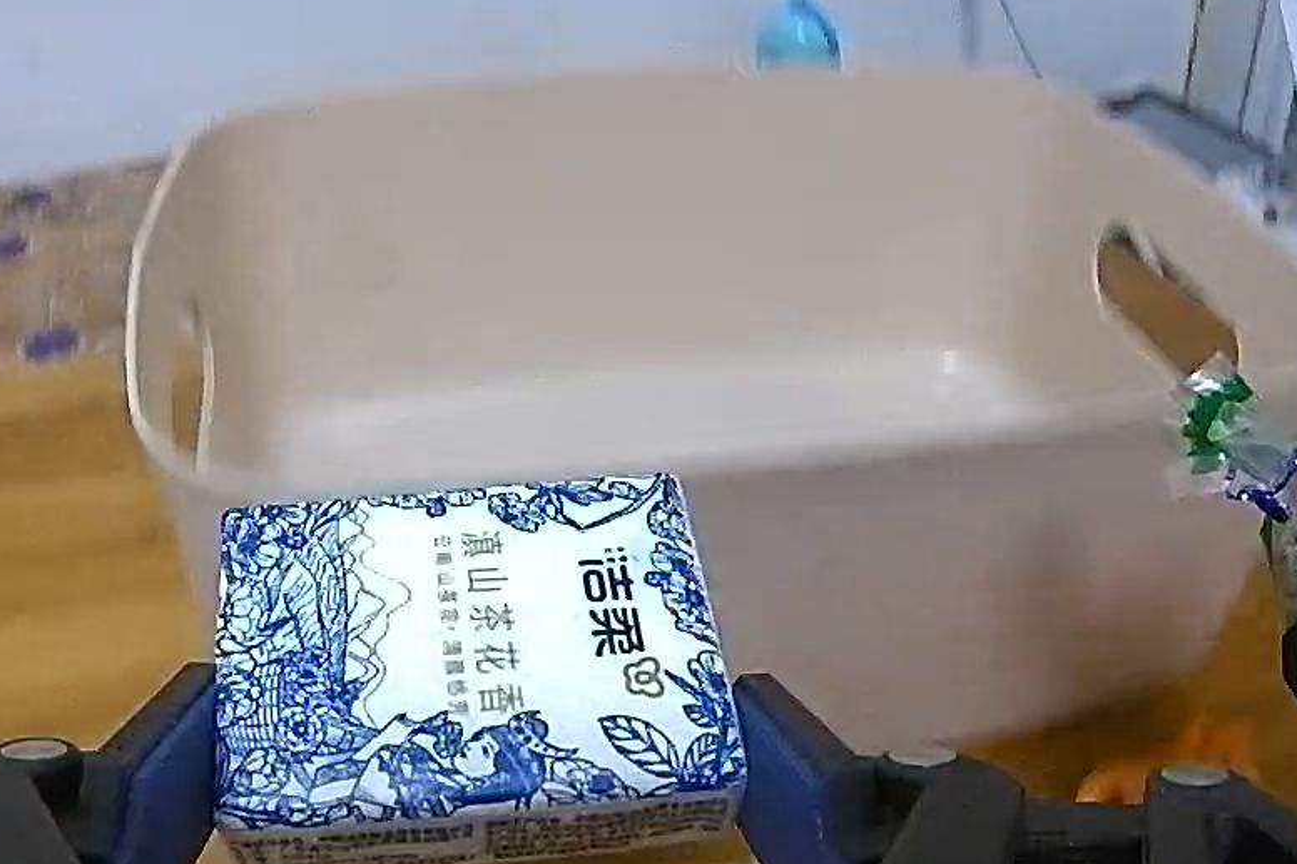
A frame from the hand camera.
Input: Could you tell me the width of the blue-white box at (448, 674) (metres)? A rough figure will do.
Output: 0.06 m
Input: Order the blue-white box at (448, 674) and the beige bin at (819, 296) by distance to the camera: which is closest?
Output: the blue-white box
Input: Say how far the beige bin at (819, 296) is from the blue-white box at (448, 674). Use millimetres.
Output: 331 mm
